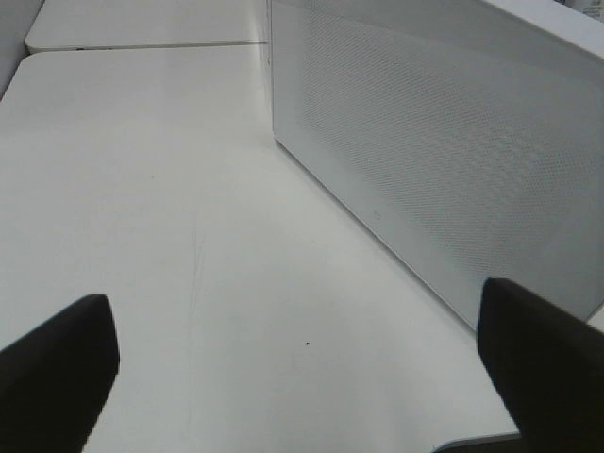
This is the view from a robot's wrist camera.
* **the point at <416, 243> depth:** 40.4 centimetres.
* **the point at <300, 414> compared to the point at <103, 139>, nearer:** The point at <300, 414>.
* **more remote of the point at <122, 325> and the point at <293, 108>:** The point at <293, 108>.
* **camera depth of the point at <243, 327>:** 39.3 centimetres.
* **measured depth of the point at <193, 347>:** 38.1 centimetres.
